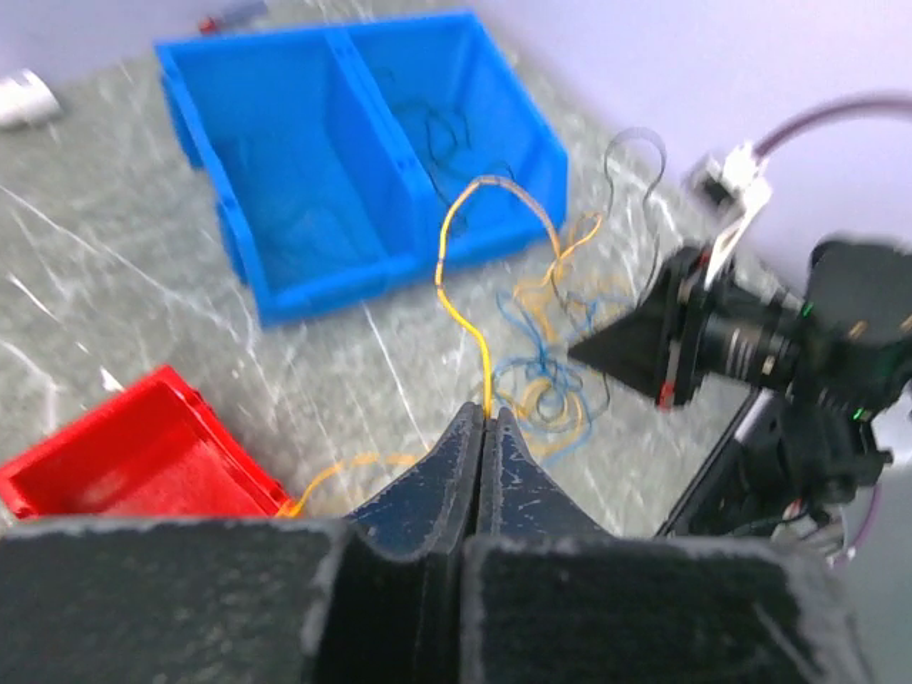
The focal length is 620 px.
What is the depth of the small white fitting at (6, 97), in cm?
54.4
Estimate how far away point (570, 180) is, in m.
0.724
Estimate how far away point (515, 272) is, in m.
0.643
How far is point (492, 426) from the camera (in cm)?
12.6
